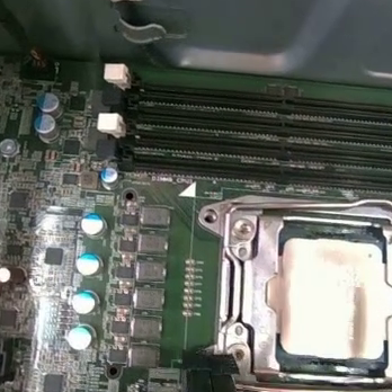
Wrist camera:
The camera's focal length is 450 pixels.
Prompt: Tell me how far into the scene the CPU socket at pixel (330, 299) sits, measured from the camera.
[1] 10.0in
[2] 6.6in
Response: 2

Prompt: Report the depth value at the point at (235, 170).
[1] 14.0in
[2] 7.2in
[3] 3.7in
Response: 2

Prompt: How far away does the point at (209, 205) sit from the point where this was shot?
[1] 7.0in
[2] 10.8in
[3] 4.6in
Response: 1

